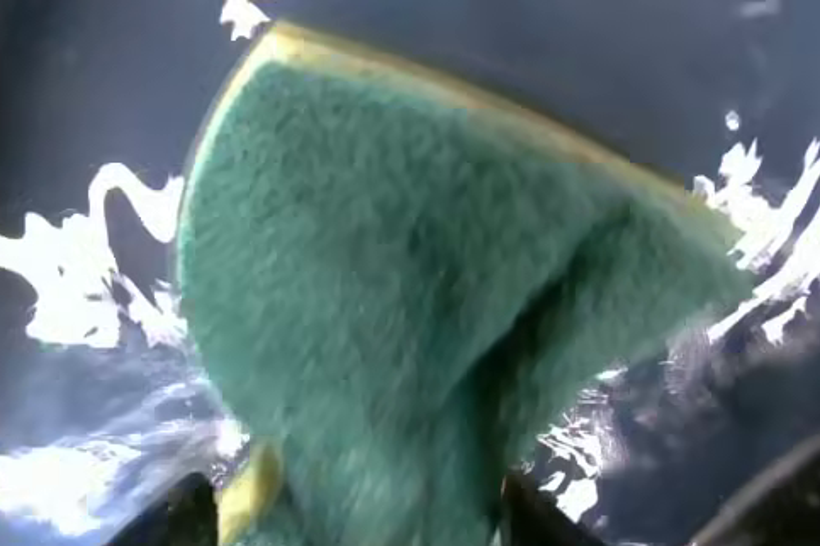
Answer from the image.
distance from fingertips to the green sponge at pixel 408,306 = 4 cm
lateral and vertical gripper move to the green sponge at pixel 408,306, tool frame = right 1 cm / up 3 cm
